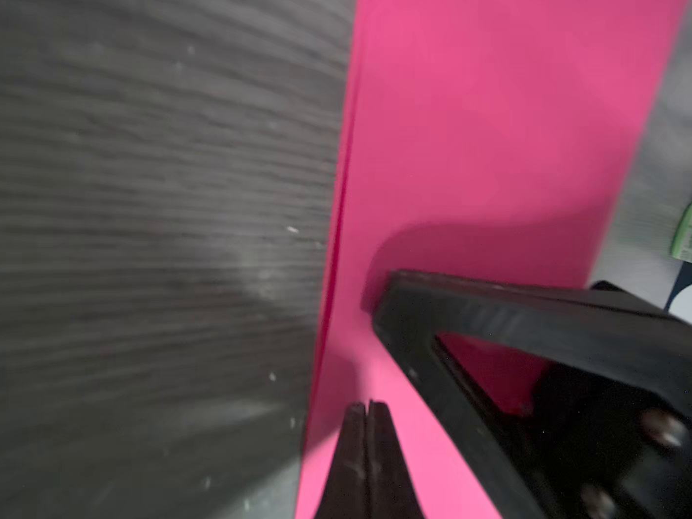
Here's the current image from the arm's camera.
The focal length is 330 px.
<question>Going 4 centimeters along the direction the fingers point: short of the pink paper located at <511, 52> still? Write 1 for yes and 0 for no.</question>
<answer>0</answer>
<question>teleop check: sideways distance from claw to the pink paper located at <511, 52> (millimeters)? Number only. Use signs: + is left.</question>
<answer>-37</answer>
